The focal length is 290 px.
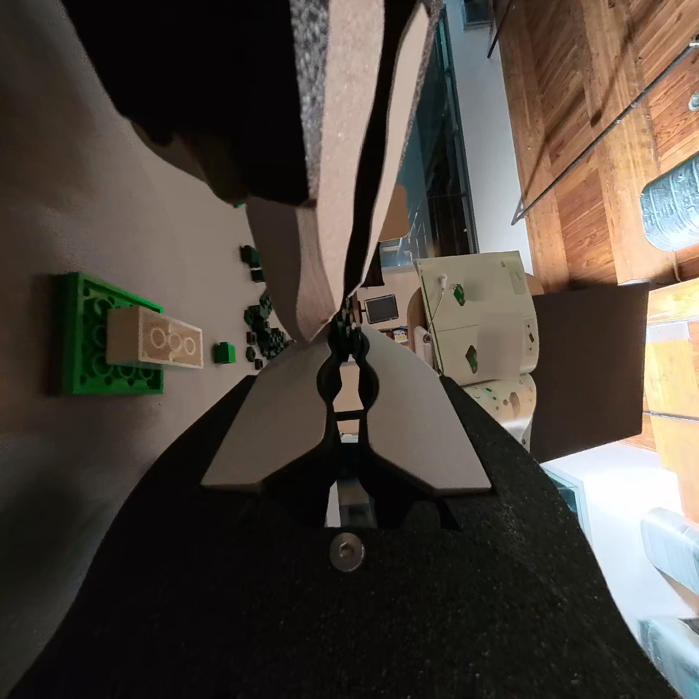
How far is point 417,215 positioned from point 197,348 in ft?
14.740

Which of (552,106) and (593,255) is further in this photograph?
(552,106)

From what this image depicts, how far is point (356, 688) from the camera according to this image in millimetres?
37

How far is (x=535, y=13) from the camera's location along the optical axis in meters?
3.743

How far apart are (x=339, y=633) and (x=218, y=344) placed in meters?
0.141

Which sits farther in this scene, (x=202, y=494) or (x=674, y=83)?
(x=674, y=83)

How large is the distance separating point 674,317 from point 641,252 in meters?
0.771

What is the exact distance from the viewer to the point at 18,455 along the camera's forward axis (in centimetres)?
6.5

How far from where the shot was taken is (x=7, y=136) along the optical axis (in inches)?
2.74

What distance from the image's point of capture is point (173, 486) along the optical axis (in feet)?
0.206

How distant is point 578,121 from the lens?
3.284 meters

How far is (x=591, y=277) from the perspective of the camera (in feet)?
11.035

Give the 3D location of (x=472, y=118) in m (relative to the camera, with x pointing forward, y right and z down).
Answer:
(4.010, 1.675, -3.154)

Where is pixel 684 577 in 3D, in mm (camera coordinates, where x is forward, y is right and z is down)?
(2041, 2330, 1590)

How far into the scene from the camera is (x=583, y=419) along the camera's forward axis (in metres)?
0.510

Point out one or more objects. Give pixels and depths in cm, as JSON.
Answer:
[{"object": "cream brick", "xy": [155, 340], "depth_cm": 9.2}, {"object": "green base plate", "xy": [79, 340], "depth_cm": 7.5}]

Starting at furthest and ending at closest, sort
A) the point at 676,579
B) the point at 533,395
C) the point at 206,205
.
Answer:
the point at 676,579 > the point at 533,395 > the point at 206,205

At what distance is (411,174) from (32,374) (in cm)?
482.0
